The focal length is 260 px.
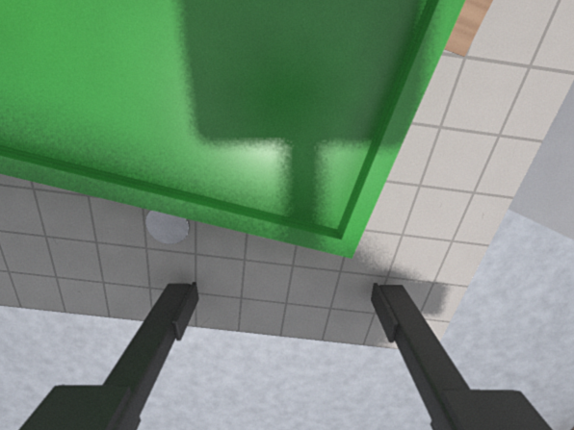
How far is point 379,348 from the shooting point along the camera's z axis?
1.433 metres

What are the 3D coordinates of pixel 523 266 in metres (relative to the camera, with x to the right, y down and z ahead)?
(1.082, 0.241, 1.231)

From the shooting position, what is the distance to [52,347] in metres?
1.425

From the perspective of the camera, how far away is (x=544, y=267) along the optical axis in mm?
1234

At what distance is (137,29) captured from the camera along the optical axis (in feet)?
0.274

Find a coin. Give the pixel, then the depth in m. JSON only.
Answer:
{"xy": [167, 227], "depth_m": 0.112}

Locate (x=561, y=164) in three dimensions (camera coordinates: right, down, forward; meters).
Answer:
(0.426, -0.077, 0.420)

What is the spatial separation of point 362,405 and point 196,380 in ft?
3.367

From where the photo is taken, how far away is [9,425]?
1.709 metres

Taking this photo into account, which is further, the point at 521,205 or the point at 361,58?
the point at 521,205

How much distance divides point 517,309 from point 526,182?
123.6 centimetres

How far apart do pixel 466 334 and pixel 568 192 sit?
1.295 meters

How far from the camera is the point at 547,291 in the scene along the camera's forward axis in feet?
4.223

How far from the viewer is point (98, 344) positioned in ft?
4.649

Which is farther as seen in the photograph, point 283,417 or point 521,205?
point 283,417

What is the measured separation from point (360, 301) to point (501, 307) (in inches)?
63.94

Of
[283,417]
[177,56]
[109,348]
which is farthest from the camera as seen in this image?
[283,417]

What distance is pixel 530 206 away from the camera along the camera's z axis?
1.513 feet
